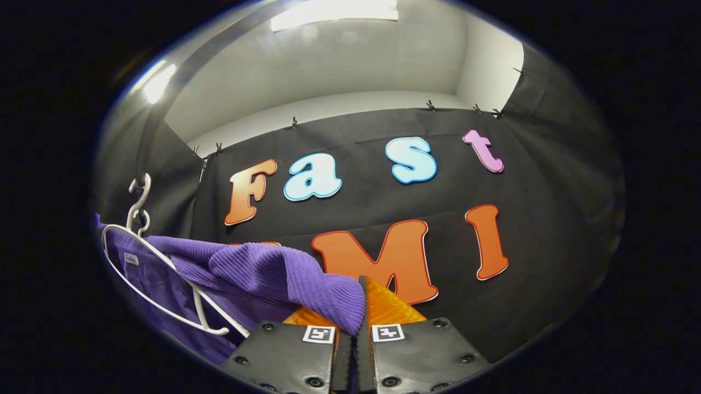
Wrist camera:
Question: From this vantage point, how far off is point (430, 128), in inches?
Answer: Around 28.4 in.

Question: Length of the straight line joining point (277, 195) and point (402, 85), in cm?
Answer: Around 203.0 cm.

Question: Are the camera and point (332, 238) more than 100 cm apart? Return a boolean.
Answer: False

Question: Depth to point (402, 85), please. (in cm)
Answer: Around 160.6 cm.

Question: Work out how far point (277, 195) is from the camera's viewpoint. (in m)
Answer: Around 0.658 m.

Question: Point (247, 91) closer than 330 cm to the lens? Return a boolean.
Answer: True

